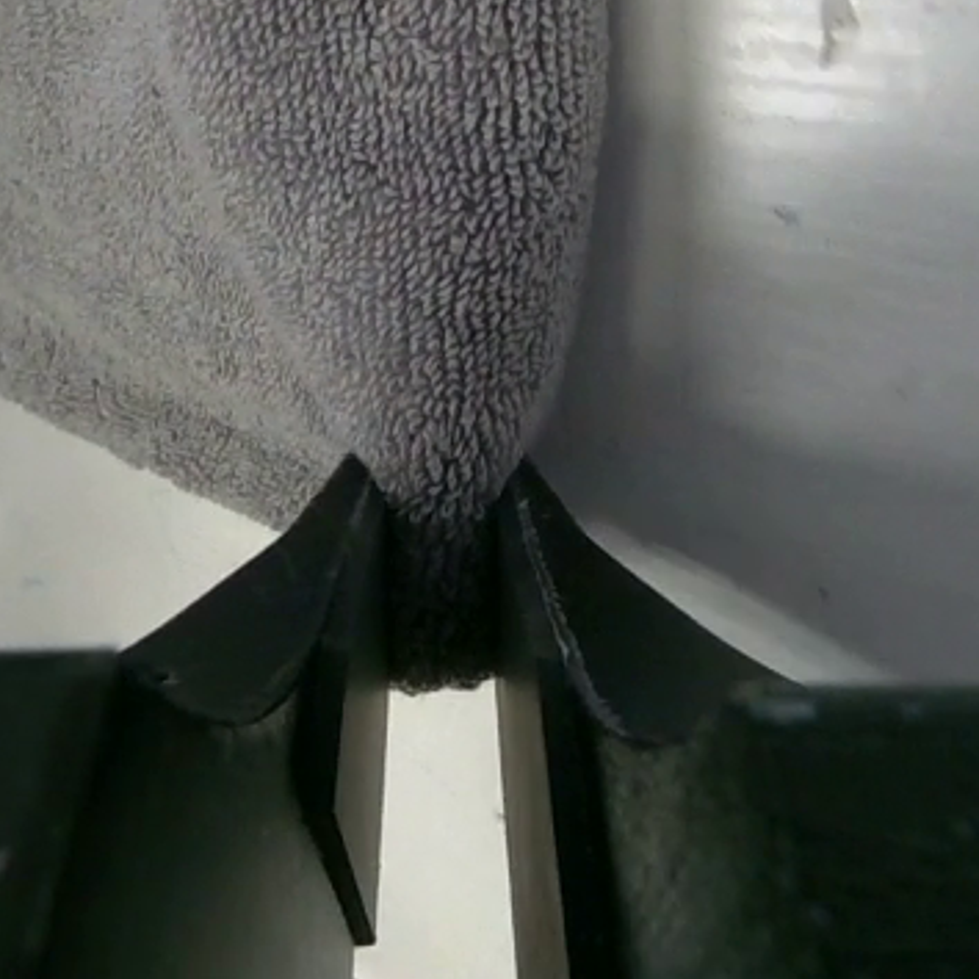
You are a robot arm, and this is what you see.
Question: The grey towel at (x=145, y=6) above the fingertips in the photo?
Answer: yes

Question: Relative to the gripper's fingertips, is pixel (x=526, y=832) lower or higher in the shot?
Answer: lower

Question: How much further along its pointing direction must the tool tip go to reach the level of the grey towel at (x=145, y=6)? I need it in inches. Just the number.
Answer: 2.0

